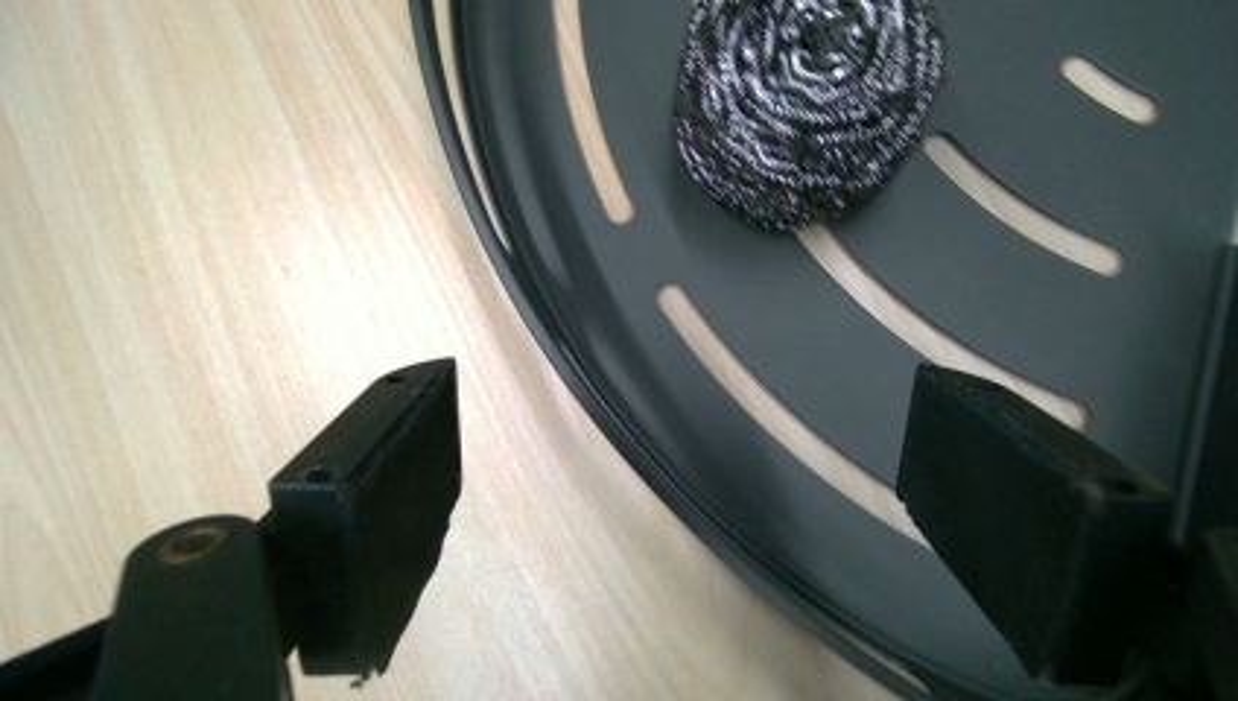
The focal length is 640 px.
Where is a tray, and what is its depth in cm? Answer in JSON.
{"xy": [964, 293], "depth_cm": 16.1}
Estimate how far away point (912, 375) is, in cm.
16.0
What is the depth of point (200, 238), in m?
0.188
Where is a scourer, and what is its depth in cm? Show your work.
Pixel: (810, 112)
Endpoints: (675, 115), (924, 115)
Apparent size = 924 - 675 = 249 px
True size ≈ 5.5 cm
Depth = focal length · true size / apparent size = 640 · 5.5 / 249 = 14.1 cm
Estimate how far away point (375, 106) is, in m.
0.187
